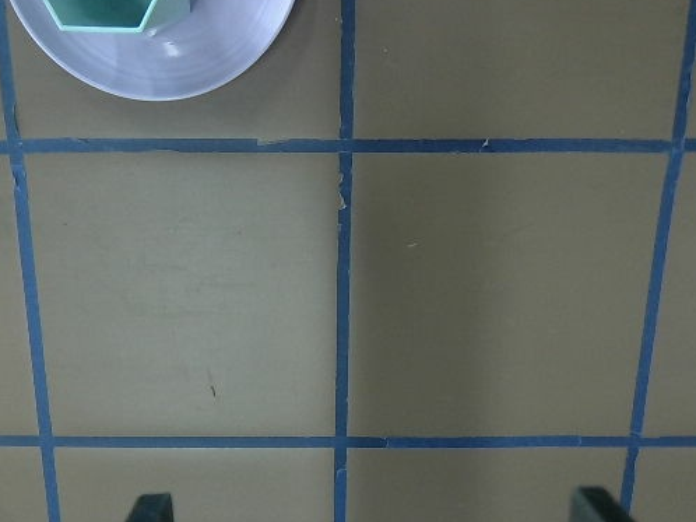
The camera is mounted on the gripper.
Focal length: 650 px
Query: Which one's further back, the point at (600, 95) or the point at (161, 498)?
A. the point at (600, 95) B. the point at (161, 498)
Result: A.
Query: Tell me the distance between the point at (71, 193) and the point at (456, 0).
A. 59 cm B. 16 cm C. 31 cm D. 8 cm
Result: C.
Query: What depth would a depth sensor at the camera report for the point at (456, 0)?
A. 92 cm B. 46 cm
Result: B.
Query: Does the point at (447, 410) lie beyond 37 cm of the camera?
A. No B. Yes
Result: B.
Query: the depth at the point at (414, 367)?
A. 30 cm B. 89 cm C. 154 cm D. 52 cm
Result: D.
Query: Give me the direct distance from the point at (600, 95) to the point at (161, 498).
A. 44 cm B. 20 cm
Result: A.
